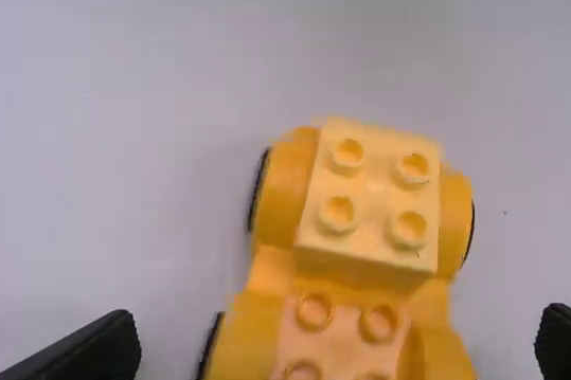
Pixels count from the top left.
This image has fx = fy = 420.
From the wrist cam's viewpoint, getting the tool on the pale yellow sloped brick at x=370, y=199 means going up.
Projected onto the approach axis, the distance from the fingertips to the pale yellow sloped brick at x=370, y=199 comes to 15 mm.
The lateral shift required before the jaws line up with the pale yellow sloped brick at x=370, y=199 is 7 mm to the right.
